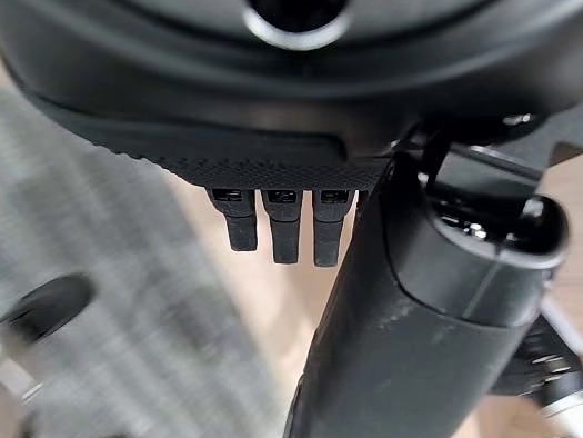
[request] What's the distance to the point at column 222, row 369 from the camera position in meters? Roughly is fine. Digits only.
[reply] 0.67
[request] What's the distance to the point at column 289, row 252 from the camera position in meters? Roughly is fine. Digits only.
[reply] 0.19
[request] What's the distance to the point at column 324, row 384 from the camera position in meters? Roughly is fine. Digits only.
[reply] 0.06
